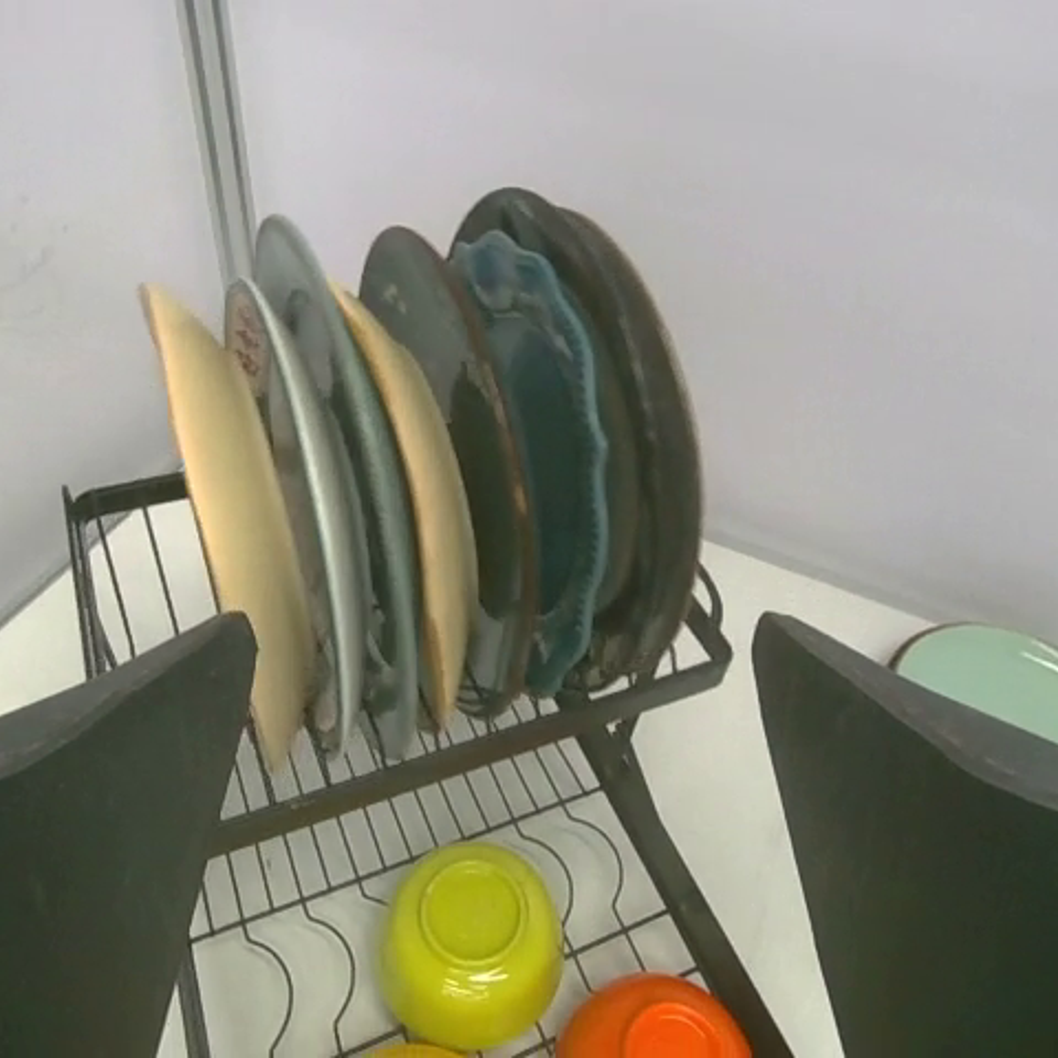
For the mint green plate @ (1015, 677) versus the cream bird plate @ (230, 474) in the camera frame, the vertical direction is down.
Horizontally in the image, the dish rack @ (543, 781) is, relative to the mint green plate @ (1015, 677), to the left.
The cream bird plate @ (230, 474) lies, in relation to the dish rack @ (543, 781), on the left side of it in the image.
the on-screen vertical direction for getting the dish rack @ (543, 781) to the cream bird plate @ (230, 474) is up
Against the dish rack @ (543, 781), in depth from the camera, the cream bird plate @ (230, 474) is closer.
